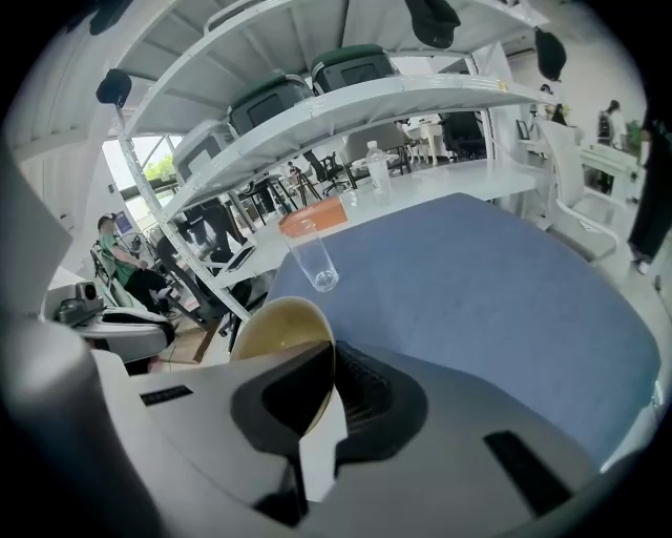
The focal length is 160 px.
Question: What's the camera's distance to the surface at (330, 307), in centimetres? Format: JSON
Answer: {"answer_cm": 27.0}

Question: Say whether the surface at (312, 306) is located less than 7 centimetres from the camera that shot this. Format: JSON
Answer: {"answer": false}

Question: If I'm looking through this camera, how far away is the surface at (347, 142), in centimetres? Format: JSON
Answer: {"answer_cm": 91.6}

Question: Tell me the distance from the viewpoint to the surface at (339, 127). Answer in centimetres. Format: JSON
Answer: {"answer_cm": 73.3}

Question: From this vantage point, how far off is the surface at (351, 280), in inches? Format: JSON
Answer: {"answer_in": 12.0}

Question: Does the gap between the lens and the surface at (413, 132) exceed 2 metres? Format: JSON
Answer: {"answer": true}

